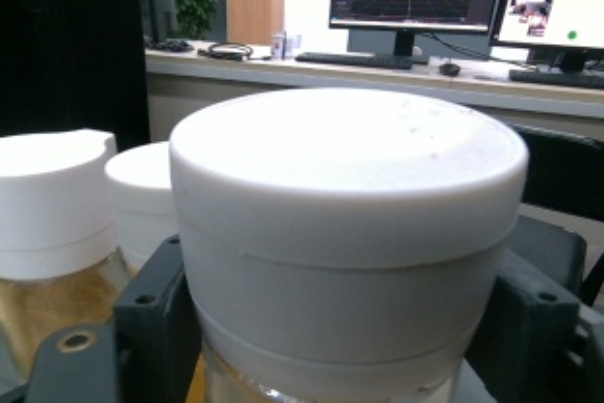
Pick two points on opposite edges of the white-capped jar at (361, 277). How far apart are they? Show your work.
Physical size: about 5.0 cm
Edges: (186, 277), (494, 277)
Size in pixels = 494 - 186 = 308 px
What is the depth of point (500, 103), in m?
1.341
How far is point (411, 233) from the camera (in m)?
0.053
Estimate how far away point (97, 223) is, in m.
0.178
